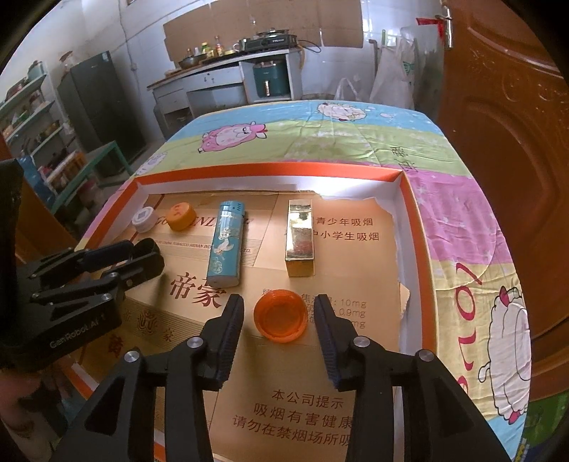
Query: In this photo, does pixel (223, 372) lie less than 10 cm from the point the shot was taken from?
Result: yes
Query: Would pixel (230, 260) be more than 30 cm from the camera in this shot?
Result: no
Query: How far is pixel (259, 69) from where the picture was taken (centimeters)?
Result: 118.5 cm
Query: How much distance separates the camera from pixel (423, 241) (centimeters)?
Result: 11.4 cm
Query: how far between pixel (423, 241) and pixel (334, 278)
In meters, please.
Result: 0.063 m
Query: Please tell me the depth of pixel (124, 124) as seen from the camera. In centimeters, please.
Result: 178.7 cm
